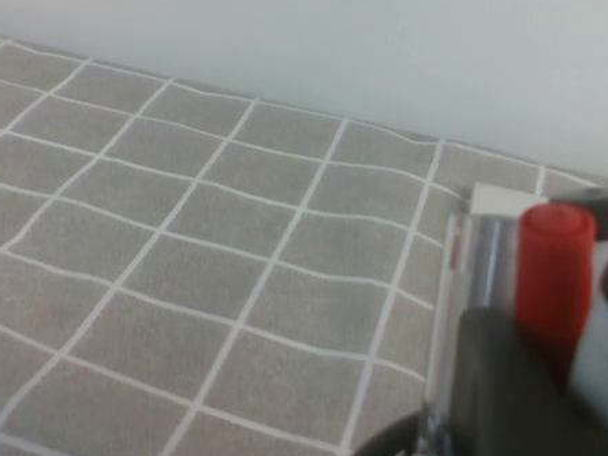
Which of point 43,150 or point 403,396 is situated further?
point 43,150

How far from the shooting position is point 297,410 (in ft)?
0.883

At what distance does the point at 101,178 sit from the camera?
36.0cm

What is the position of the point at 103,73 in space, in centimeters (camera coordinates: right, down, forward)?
(-10.7, -8.3, 43.6)

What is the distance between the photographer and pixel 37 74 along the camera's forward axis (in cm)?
42.6

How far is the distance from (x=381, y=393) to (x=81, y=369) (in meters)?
0.100

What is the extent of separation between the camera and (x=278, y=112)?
0.428 m

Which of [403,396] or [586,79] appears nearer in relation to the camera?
[403,396]

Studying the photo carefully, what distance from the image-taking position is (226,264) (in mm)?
324

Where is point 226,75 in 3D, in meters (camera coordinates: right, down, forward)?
(-0.042, -0.083, 0.446)

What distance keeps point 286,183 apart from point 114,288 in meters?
0.106

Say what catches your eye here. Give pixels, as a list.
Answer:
- red pen cap [554, 264]

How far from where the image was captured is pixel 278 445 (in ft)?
0.842

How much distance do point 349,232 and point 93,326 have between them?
0.389 ft

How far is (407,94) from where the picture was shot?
425 mm

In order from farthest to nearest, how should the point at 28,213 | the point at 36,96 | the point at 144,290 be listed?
the point at 36,96, the point at 28,213, the point at 144,290

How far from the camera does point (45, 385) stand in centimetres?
26.1

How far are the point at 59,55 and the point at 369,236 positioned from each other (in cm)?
21.1
